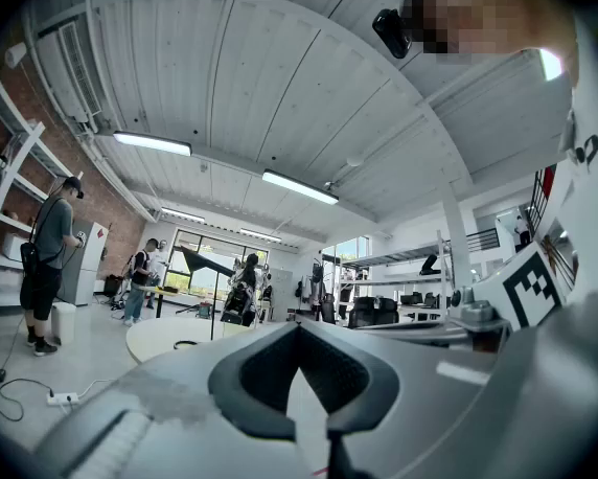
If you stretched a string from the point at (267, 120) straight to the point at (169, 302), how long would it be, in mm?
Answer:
~5238 millimeters
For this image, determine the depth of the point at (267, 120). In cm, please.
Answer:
I'd estimate 144.5 centimeters.
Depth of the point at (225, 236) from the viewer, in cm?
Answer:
It's roughly 492.5 centimeters from the lens.
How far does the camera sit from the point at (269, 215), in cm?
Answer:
About 366.9 centimeters from the camera.
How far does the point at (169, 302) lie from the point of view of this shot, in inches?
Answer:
Looks like 145.3 inches.
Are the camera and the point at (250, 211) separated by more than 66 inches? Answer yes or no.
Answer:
Yes.
